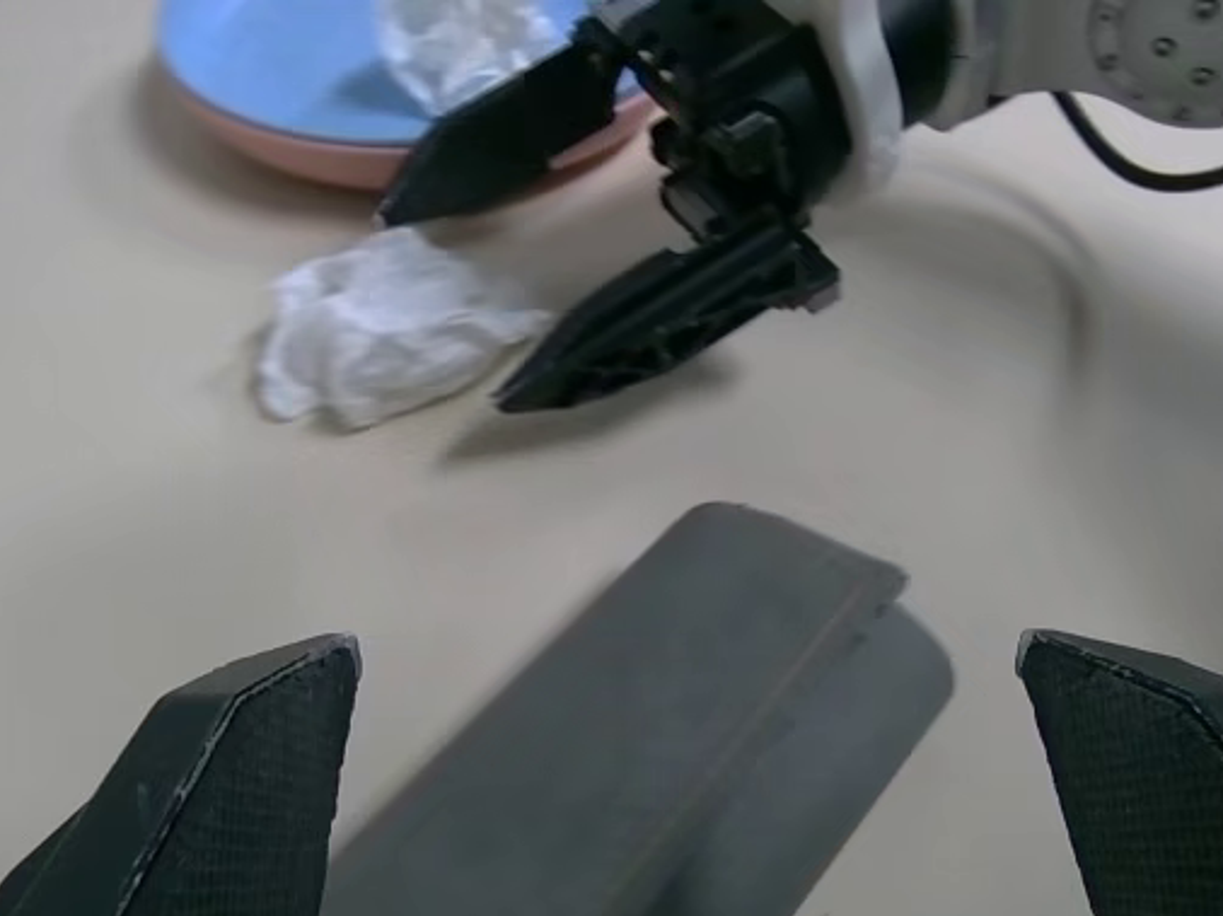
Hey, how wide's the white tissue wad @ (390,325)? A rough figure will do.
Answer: Around 44 millimetres
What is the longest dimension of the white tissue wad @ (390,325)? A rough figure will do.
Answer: Around 68 millimetres
